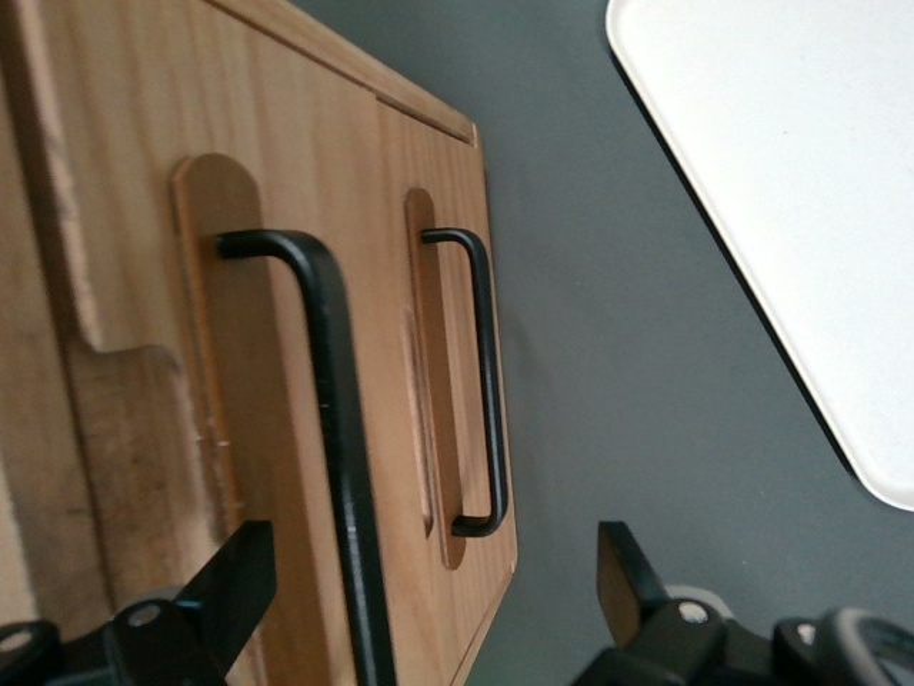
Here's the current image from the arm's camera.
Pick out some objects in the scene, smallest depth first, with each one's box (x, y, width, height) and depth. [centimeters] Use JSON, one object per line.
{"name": "wooden cabinet", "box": [0, 0, 516, 685], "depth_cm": 13.3}
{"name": "white tray", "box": [607, 0, 307, 510], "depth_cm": 33.1}

